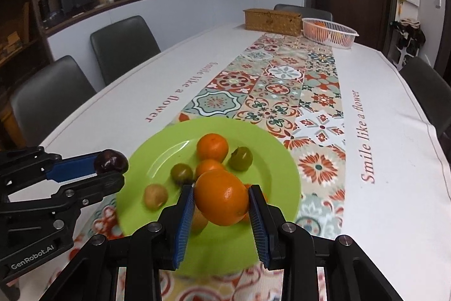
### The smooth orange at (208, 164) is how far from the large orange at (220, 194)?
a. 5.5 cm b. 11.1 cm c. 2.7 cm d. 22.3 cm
b

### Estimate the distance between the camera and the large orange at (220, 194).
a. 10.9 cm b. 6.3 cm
a

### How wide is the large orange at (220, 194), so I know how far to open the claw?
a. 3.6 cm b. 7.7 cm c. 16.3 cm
a

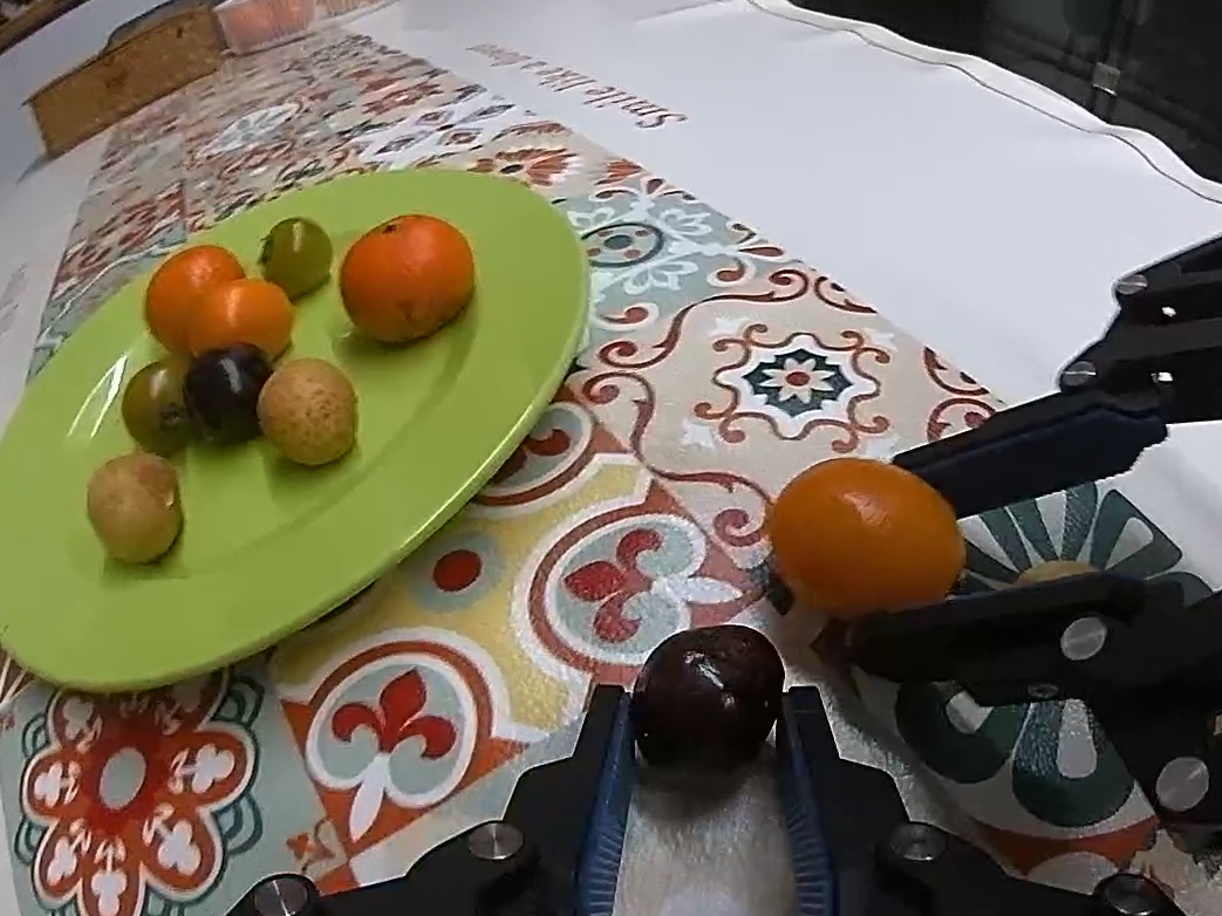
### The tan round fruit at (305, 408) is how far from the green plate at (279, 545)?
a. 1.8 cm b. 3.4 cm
b

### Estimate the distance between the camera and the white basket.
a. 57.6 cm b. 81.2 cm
a

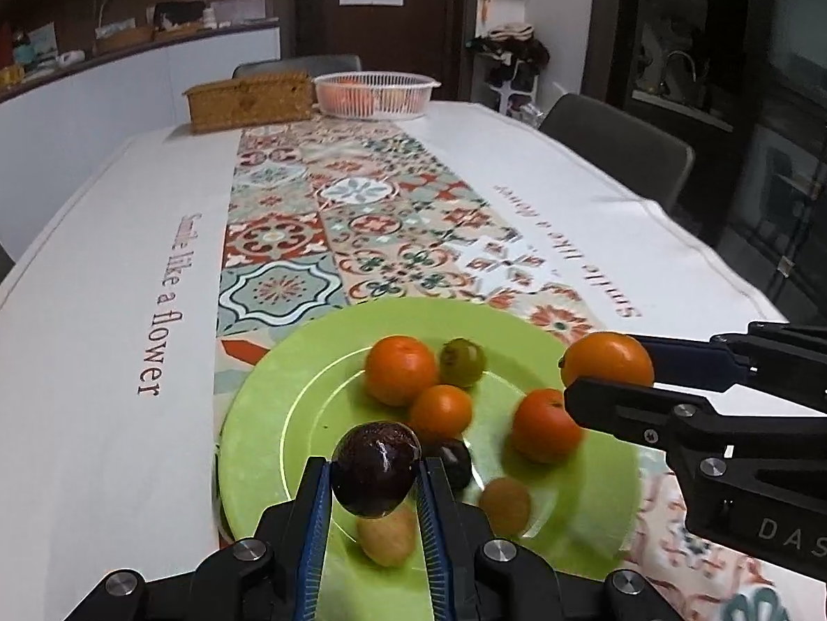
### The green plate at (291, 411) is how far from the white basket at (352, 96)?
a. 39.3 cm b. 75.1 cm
b

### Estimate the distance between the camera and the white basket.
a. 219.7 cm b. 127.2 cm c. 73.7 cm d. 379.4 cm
c

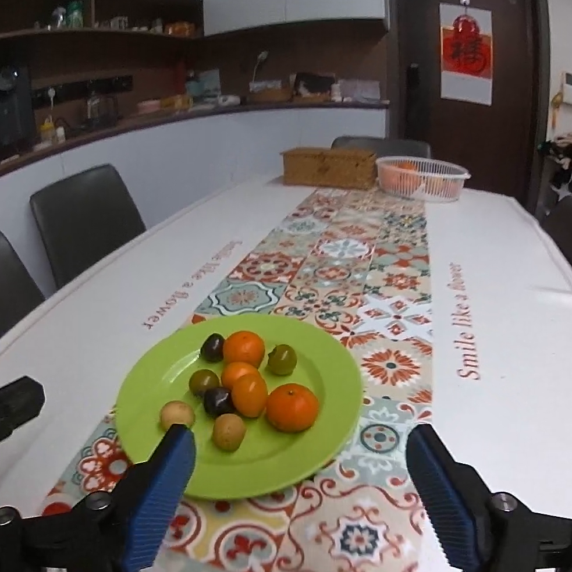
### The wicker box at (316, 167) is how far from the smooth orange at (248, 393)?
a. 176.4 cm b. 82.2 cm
b

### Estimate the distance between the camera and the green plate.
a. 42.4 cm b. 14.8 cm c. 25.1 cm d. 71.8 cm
c

